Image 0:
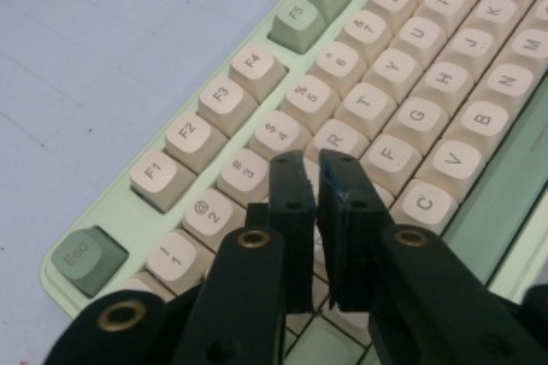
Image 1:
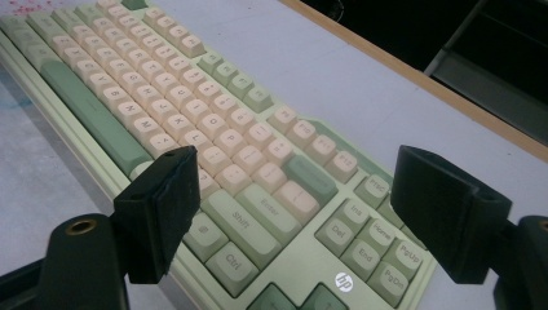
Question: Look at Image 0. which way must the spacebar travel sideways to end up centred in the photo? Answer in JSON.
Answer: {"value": "left"}

